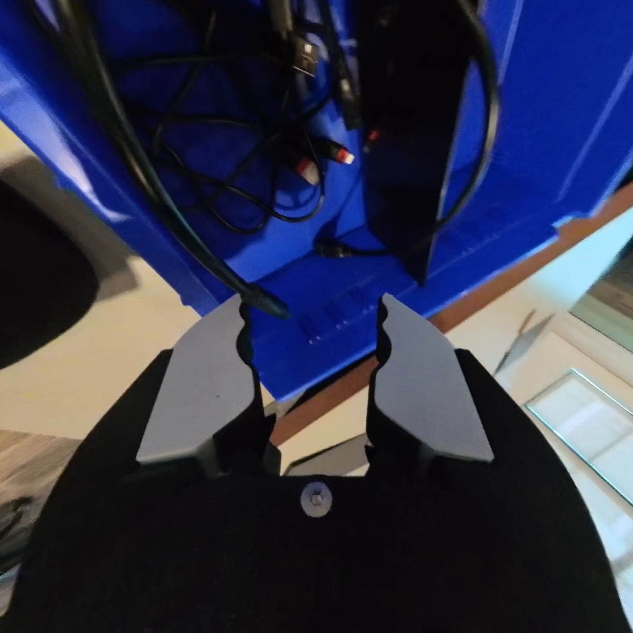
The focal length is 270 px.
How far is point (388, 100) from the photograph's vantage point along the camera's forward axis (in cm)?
14.1

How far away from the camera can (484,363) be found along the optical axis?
0.60 m

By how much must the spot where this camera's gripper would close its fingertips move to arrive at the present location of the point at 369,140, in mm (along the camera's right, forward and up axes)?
(35, 32, 106)

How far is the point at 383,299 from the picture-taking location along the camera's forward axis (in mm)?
117

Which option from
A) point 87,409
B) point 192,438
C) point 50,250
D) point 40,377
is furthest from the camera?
point 87,409

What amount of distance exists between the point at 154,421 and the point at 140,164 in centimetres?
6.9

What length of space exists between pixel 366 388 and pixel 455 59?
1.070ft

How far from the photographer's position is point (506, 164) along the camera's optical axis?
0.23m

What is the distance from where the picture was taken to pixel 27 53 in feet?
0.28

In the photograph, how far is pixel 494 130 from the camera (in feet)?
0.34

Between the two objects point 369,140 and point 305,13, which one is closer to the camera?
point 305,13

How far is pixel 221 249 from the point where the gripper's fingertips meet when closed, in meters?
0.10

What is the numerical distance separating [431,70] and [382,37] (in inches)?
1.50

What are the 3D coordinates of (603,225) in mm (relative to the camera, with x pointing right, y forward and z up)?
(386, 357, 123)

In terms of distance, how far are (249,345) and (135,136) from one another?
7.0 cm

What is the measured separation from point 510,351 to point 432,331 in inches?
27.83

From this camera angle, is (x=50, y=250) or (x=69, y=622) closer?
(x=69, y=622)

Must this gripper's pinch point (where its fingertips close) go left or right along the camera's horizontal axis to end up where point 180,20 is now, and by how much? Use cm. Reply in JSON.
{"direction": "left", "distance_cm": 5.9}

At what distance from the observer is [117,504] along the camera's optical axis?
5.1 centimetres

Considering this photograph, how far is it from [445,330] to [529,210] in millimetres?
176

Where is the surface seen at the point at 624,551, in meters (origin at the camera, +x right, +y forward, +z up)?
(2.738, 2.360, -2.090)

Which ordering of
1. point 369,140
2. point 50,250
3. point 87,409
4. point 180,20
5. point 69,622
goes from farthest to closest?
point 87,409
point 369,140
point 50,250
point 180,20
point 69,622

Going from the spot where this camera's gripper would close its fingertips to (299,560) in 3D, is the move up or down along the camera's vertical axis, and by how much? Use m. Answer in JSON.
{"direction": "down", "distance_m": 0.048}

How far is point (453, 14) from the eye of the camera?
0.09 meters

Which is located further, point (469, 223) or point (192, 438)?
point (469, 223)

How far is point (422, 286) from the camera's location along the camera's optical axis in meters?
0.20

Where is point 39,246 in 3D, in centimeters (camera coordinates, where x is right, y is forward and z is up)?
(-14.8, 14.2, 3.7)
